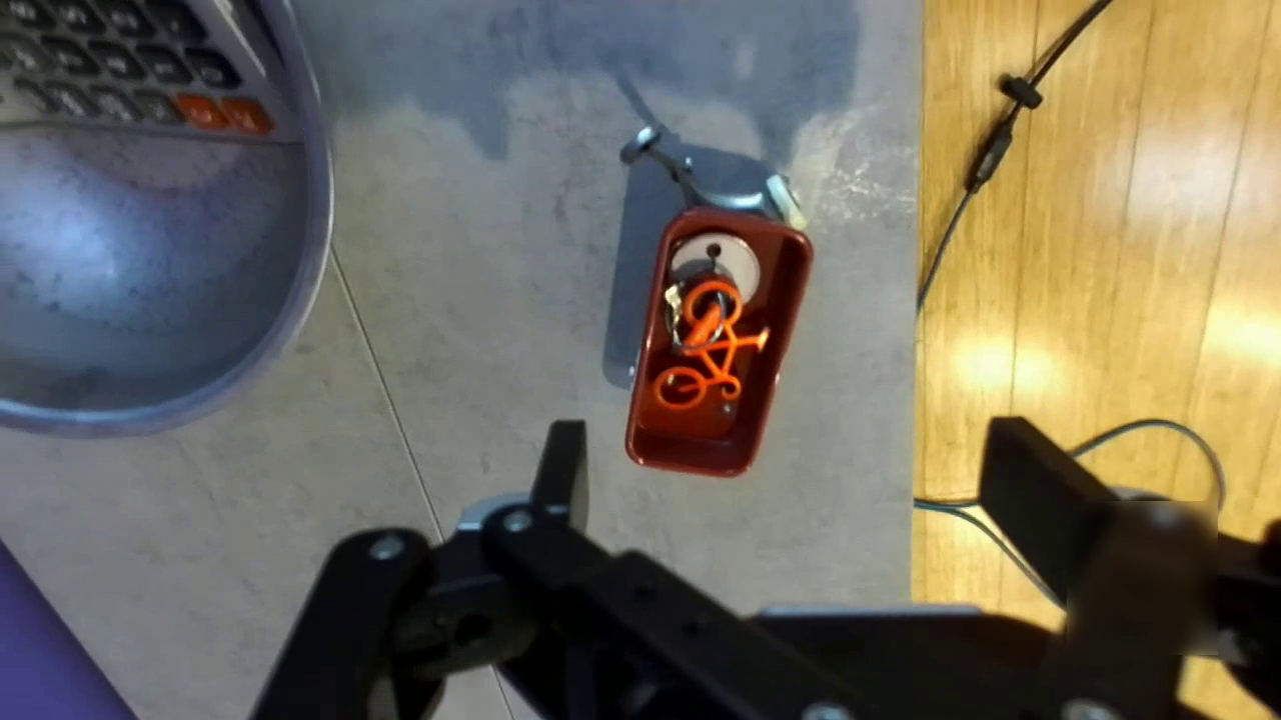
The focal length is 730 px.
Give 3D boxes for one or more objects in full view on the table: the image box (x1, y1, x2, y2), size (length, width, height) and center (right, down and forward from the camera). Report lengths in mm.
red rectangular tray: [625, 208, 813, 477], [101, 50, 39], [26, -11, 275] mm

